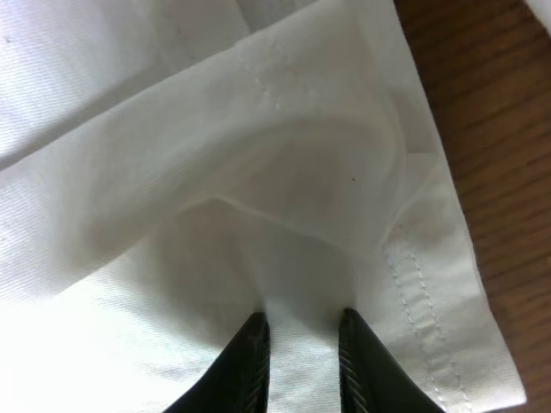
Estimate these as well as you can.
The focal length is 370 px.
Let me know the depth of the spot at pixel 276,143. I need it in inches.
about 3.2 inches

Calculate the distance from the spot at pixel 472,103 to the spot at pixel 18,88. I need it in inches.
about 3.9 inches

Give me the depth of the spot at pixel 200,238. I need it in inches.
about 3.5 inches

camera to the spot at pixel 378,171 distance pls
I need it in inches.
about 3.2 inches

